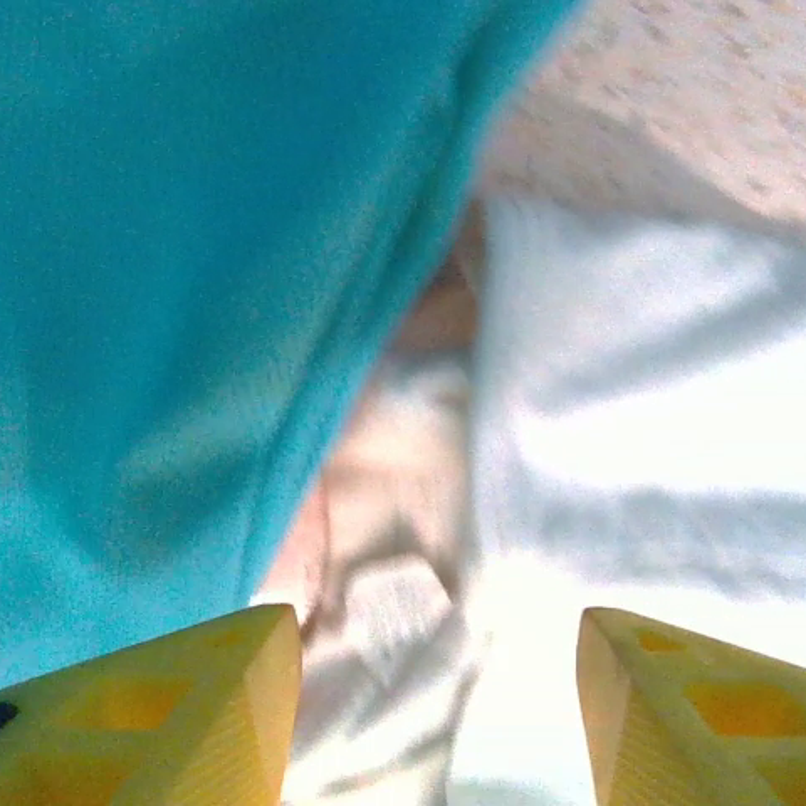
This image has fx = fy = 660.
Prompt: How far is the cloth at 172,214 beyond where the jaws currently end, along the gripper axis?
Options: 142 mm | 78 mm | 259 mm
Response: 78 mm

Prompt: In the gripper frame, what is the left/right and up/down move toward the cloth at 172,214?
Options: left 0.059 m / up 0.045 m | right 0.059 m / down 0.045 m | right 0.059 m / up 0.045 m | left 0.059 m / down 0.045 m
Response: left 0.059 m / up 0.045 m

